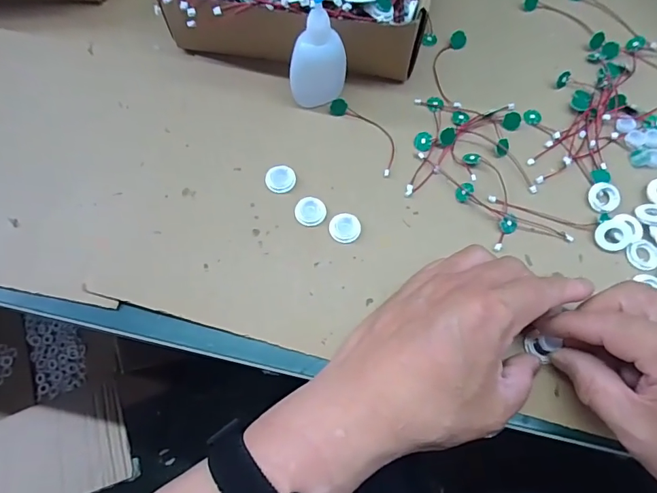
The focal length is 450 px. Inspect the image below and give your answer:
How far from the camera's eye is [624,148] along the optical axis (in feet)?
1.193

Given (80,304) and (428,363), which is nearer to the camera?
(428,363)

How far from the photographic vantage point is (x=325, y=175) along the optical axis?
1.166 ft

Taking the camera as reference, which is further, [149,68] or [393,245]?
[149,68]

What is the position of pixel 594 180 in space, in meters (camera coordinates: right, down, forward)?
(0.206, -0.051, 0.352)

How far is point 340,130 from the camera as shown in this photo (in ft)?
1.219

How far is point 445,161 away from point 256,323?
190mm

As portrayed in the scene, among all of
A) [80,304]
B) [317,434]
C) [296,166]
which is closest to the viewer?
[317,434]

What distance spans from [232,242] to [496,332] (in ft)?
0.624

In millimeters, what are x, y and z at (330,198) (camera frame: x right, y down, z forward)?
(1, -37, 347)

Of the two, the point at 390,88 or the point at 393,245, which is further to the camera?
the point at 390,88

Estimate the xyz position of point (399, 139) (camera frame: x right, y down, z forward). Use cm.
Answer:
(5.7, -8.6, 36.6)

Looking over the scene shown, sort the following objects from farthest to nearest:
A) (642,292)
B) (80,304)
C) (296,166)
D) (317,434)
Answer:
(296,166) → (80,304) → (642,292) → (317,434)

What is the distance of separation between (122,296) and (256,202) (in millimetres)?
115

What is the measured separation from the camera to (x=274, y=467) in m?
0.227

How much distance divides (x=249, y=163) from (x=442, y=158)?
0.152 metres

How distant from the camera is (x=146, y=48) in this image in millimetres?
401

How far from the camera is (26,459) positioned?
0.677m

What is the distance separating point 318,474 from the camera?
8.90 inches

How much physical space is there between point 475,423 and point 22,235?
0.332 metres

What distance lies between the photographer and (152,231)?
1.105ft

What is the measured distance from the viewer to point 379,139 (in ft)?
1.204

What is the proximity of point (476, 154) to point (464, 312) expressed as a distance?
159 millimetres
